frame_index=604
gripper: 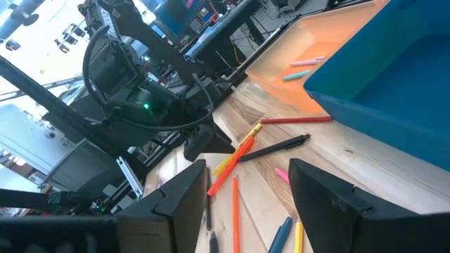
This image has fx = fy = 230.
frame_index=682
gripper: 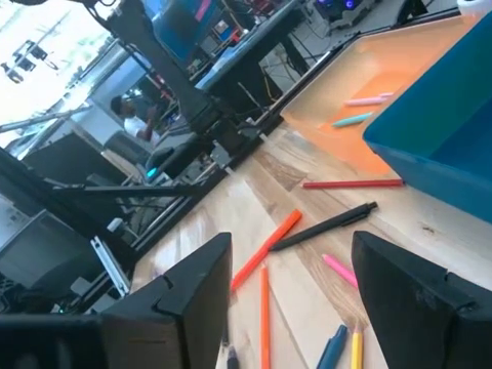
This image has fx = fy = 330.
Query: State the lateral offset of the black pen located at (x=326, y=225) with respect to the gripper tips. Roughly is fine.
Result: Right: 6 centimetres.
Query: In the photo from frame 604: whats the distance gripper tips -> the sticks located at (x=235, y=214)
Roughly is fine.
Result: ~25 centimetres.
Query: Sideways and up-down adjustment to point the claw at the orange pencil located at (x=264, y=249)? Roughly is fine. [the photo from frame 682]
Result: Left: 1 centimetre, down: 17 centimetres.
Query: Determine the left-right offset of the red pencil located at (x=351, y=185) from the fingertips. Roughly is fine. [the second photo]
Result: Right: 10 centimetres.
